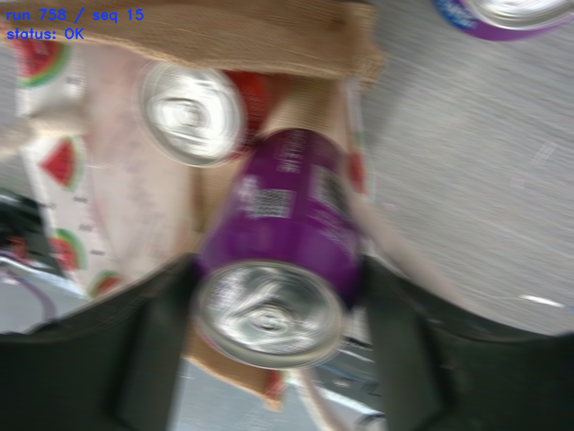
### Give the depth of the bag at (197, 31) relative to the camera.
0.132 m.

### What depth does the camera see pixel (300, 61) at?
0.113 m.

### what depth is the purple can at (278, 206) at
0.125 m.

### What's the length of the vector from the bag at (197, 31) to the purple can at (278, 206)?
0.073 m.

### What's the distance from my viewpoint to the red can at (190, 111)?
0.164 m.

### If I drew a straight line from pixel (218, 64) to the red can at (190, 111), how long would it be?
0.051 m.

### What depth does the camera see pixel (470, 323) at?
0.076 m.

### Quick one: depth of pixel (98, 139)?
0.181 m.

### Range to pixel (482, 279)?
0.323 m.

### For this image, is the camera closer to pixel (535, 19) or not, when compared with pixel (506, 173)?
Yes.

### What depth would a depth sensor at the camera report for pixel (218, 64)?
0.118 m.

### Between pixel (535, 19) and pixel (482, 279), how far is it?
0.257 m.

